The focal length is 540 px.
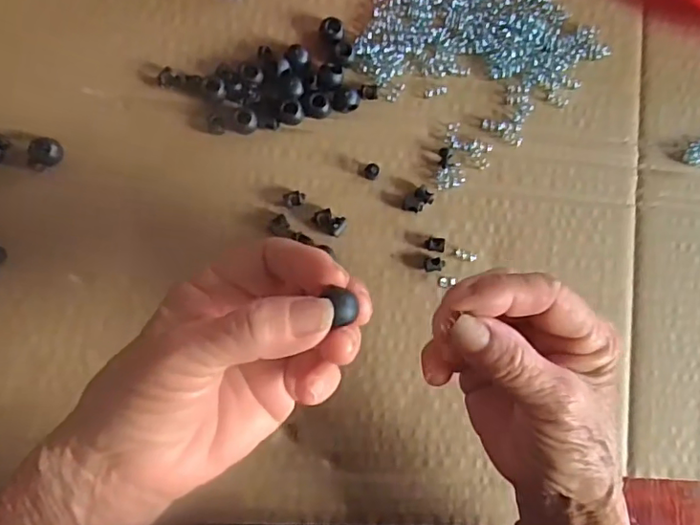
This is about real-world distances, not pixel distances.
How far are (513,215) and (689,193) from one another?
0.121 m

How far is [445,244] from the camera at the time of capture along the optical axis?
1.086 ft

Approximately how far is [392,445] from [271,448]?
0.070 metres

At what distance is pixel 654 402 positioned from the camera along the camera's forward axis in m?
0.318

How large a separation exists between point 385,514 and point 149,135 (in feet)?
0.863

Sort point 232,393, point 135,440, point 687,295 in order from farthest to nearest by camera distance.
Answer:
point 687,295
point 232,393
point 135,440

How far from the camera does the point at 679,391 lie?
1.045 ft

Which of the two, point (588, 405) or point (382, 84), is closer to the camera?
point (588, 405)

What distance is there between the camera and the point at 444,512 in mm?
318

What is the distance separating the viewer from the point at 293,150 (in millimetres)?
339

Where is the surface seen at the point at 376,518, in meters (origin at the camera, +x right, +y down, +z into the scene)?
(0.017, 0.151, 0.321)

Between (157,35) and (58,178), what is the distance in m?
0.100

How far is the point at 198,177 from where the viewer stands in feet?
1.119

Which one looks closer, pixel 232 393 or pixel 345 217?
pixel 232 393

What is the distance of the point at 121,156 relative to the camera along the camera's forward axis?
1.122 ft

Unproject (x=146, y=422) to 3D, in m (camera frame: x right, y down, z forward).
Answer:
(-0.068, 0.055, 0.201)

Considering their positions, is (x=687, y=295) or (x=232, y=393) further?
(x=687, y=295)

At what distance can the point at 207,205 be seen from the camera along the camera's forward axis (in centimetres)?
33.9

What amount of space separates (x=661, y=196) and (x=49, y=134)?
37.5cm

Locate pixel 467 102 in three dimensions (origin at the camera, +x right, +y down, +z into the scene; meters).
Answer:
(0.075, -0.102, 0.339)

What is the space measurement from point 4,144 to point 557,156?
1.057 feet

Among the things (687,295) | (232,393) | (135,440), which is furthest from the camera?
(687,295)

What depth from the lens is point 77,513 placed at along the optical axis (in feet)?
0.714
